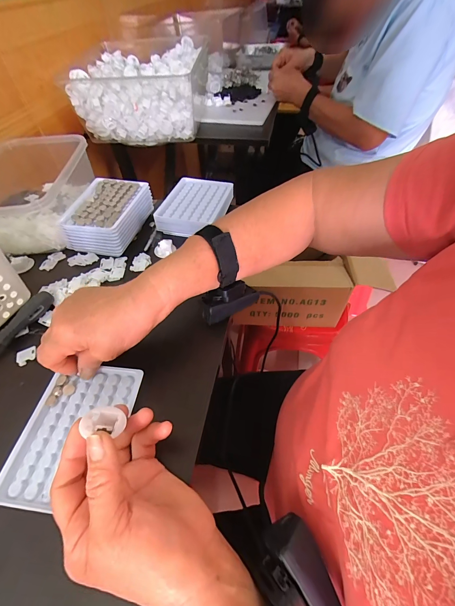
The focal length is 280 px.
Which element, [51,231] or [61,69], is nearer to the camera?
[51,231]

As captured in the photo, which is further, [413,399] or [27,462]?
[27,462]

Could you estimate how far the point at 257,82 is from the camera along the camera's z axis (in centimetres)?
91.4

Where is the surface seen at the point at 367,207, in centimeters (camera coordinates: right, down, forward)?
(13.3, -9.1, 26.1)

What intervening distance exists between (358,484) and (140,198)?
455 millimetres

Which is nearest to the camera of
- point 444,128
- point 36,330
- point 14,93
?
point 36,330

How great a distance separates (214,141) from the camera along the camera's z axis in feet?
2.311

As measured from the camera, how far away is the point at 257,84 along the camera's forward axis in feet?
2.996

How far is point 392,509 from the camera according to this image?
6.77 inches

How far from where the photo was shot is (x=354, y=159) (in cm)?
81.4

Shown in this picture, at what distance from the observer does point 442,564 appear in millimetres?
143

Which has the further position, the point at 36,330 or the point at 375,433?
the point at 36,330

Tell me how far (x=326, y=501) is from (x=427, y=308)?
0.580 feet

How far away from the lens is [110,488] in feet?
0.594

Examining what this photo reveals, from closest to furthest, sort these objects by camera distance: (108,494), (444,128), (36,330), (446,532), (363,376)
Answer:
(446,532)
(108,494)
(363,376)
(36,330)
(444,128)

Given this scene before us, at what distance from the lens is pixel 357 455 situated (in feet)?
0.666

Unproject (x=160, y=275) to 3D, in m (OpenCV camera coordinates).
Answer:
(-0.066, -0.027, 0.270)

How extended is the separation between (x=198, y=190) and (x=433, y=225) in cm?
36.7

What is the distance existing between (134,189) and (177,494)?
42.6 cm

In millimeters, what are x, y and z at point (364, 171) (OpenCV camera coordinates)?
(141, -136, 284)

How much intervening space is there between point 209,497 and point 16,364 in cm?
66.2

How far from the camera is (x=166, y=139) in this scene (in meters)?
0.639

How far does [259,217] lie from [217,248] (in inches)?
2.37
